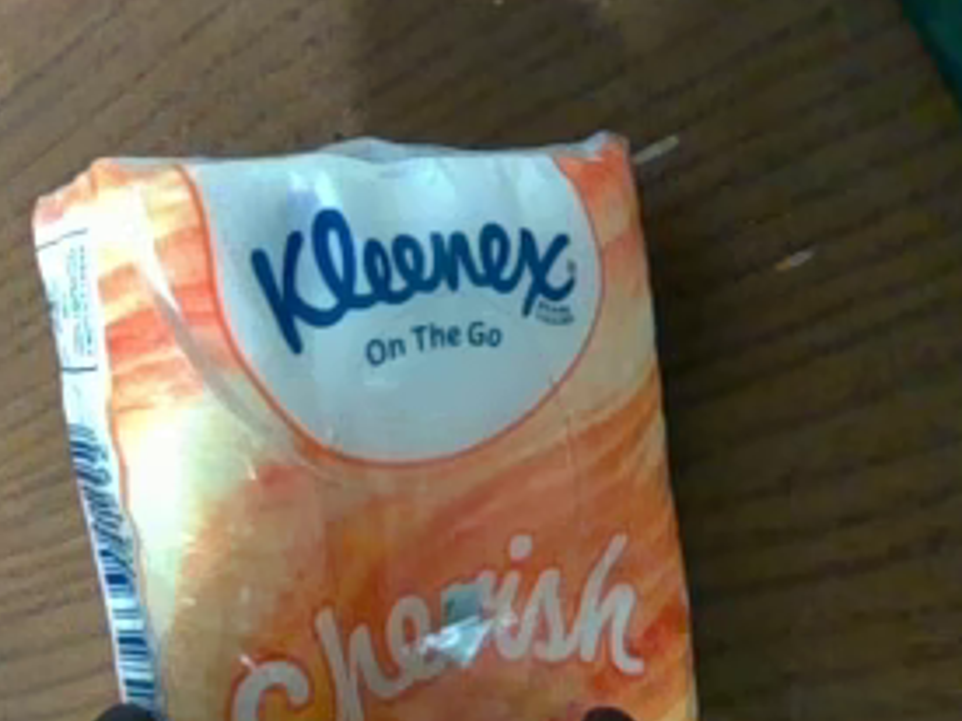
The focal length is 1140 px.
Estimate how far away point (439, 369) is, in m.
0.090
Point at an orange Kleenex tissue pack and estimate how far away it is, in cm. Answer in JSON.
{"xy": [355, 313], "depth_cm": 8.7}
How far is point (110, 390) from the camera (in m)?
0.086
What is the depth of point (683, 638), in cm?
10.5
